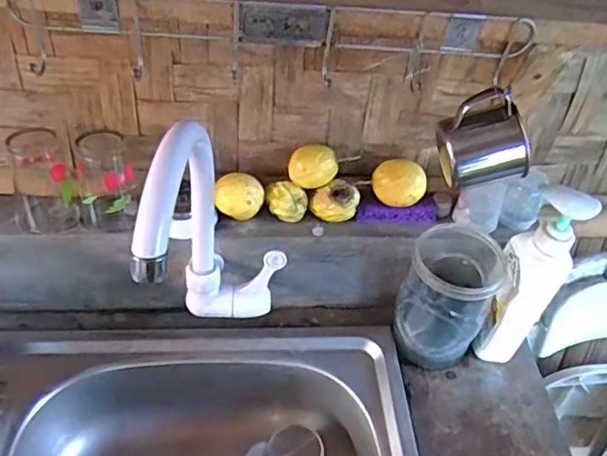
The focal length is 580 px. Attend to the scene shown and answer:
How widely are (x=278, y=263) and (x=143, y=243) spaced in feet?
0.840

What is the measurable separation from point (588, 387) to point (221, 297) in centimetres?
56.0

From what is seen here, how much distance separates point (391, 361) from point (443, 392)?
0.067 m

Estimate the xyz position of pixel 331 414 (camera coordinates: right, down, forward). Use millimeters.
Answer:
(34, 226, 707)

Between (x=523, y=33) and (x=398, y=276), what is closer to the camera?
(x=523, y=33)

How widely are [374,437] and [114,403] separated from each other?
12.43 inches

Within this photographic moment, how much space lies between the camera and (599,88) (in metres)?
0.660

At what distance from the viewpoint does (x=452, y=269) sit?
688 mm

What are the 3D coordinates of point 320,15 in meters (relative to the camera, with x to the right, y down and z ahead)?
(0.011, -0.144, 0.395)

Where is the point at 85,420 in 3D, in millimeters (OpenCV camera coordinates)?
(-256, 226, 684)

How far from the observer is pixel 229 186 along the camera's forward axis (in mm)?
649

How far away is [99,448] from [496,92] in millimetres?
596

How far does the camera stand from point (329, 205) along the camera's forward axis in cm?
66.5

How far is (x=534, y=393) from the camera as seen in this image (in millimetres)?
671

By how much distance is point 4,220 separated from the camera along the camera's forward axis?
0.650m

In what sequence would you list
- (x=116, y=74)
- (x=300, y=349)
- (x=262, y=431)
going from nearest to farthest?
(x=116, y=74) → (x=300, y=349) → (x=262, y=431)

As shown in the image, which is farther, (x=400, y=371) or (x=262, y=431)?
(x=262, y=431)

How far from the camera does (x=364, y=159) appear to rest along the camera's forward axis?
69.7 cm

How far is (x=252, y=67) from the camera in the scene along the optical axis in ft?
2.070

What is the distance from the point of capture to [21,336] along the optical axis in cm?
68.5

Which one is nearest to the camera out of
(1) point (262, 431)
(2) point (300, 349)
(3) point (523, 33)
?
(3) point (523, 33)

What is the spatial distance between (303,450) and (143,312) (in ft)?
0.836

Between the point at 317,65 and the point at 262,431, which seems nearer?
the point at 317,65
